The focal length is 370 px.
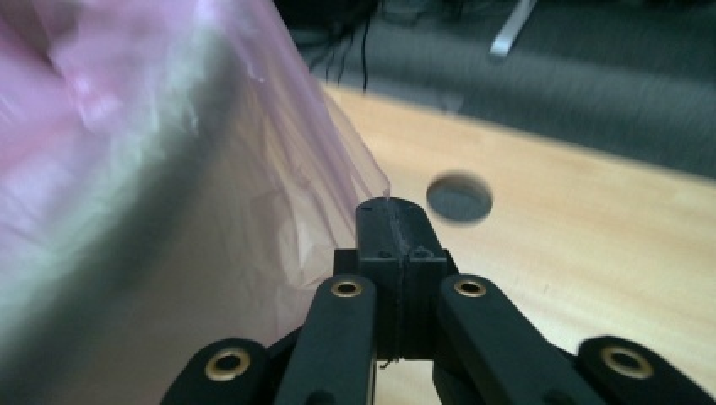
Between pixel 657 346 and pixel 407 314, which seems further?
pixel 657 346

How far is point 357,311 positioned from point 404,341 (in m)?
0.023

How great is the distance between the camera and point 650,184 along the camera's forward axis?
0.894ft

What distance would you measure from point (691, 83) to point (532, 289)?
1553 millimetres

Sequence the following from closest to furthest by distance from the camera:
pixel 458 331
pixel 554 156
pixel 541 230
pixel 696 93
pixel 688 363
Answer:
pixel 458 331 → pixel 688 363 → pixel 541 230 → pixel 554 156 → pixel 696 93

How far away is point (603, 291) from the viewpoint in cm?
22.9

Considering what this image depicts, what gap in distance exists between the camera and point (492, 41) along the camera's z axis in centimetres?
151.5

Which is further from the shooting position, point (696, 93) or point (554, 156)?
point (696, 93)

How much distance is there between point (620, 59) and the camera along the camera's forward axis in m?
1.381

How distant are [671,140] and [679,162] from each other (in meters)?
0.090

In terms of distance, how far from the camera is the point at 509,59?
4.705ft

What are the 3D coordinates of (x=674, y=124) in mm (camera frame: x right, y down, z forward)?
(1022, -253, 1173)

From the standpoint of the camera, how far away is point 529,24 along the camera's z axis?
156.1cm

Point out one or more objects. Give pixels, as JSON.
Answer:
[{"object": "bag", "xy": [171, 169]}]

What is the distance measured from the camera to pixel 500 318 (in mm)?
61

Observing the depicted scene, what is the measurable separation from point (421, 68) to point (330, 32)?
43.6 cm

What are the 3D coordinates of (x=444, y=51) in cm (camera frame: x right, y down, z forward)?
(35.9, -61.9, 149.8)

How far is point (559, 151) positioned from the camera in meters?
0.299
